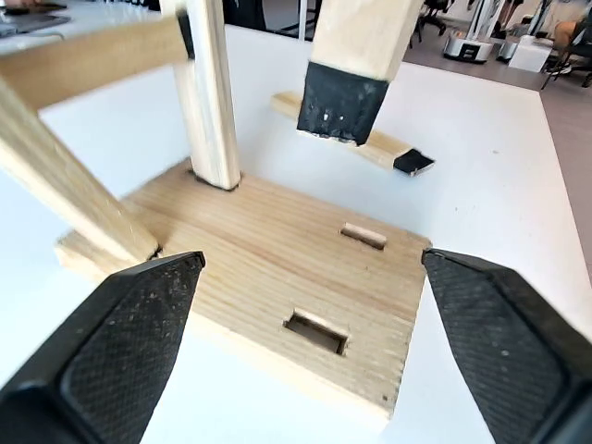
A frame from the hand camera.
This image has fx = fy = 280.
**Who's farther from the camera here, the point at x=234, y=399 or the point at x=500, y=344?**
Farther: the point at x=234, y=399

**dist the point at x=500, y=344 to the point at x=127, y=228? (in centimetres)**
It comes to 18.1 cm.

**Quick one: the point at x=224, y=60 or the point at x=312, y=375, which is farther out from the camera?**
That's the point at x=224, y=60.

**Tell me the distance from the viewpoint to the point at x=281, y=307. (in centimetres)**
Roughly 17.4 cm from the viewpoint.

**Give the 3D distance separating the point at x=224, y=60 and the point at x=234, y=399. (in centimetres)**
Just about 21.5 cm.

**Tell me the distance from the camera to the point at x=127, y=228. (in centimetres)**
16.4 cm or so.

